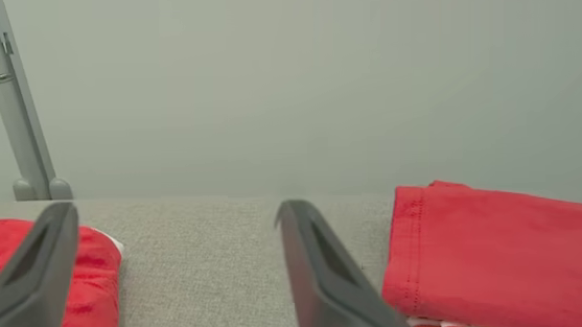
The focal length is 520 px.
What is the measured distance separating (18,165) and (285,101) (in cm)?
44.6

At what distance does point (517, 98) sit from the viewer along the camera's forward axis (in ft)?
2.15

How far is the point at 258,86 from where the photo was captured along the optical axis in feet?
2.32

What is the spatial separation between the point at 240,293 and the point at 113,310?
7.9cm

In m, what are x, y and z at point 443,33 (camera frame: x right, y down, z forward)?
(0.165, -0.145, 0.638)

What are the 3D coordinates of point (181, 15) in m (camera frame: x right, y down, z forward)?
(-0.143, -0.197, 0.673)

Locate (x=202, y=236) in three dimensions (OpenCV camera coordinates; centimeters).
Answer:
(-6.3, 5.3, 37.0)

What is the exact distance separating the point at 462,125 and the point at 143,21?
0.42 meters

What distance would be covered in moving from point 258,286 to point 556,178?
491 mm

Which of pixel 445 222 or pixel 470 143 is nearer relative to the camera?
pixel 445 222

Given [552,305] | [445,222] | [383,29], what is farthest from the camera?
[383,29]

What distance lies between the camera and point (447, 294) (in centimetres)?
29.1

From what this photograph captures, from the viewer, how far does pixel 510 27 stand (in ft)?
2.04

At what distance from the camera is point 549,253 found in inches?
13.08

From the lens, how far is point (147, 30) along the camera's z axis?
0.68 metres

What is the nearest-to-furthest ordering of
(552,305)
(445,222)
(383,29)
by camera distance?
1. (552,305)
2. (445,222)
3. (383,29)

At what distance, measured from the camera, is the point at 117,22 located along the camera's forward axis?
67.7 cm

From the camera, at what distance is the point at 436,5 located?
2.055 ft

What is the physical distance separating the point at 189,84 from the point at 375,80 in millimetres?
242

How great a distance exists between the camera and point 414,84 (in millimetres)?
670

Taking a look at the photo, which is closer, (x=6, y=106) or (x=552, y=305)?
(x=552, y=305)

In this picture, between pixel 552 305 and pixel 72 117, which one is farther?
pixel 72 117

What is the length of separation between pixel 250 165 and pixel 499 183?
31.1 centimetres
